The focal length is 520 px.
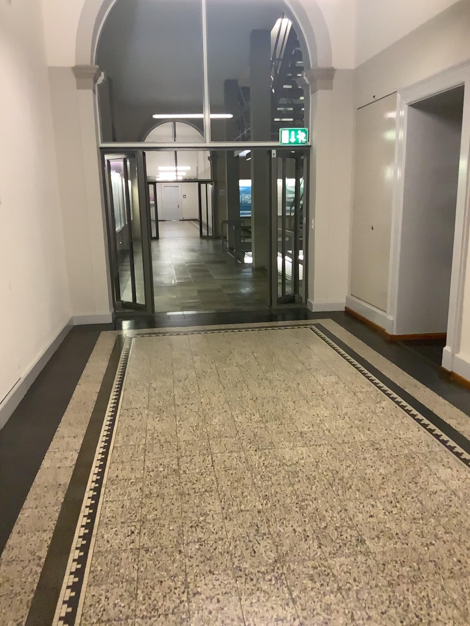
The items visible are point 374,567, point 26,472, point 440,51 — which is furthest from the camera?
point 440,51

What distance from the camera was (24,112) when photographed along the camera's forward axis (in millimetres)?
4426

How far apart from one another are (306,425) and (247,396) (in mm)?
663

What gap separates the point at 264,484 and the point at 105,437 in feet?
3.78

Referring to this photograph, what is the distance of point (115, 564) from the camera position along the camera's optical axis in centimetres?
221

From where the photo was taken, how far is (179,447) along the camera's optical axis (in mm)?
3221

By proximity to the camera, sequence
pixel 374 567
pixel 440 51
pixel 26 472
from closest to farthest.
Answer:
pixel 374 567 → pixel 26 472 → pixel 440 51

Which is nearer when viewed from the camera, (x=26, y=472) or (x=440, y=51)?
(x=26, y=472)

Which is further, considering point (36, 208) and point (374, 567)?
point (36, 208)

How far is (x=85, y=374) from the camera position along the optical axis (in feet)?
14.9

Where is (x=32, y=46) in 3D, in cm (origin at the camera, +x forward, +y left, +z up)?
(479, 186, 239)

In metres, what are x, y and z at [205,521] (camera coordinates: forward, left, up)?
(2.49, 0.14, -1.03)

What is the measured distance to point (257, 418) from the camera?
3635mm

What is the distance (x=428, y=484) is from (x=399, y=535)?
1.65 ft

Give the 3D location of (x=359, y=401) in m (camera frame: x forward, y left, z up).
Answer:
(3.90, -0.94, -0.71)

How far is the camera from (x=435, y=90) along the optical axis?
453 centimetres

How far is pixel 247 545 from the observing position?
91.3 inches

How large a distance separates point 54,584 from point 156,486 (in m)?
0.77

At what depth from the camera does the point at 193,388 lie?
13.8ft

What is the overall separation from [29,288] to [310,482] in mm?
2934

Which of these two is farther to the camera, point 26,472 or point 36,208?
point 36,208

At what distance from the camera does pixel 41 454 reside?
10.3 feet

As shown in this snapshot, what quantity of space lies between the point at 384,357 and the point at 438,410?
1.31m
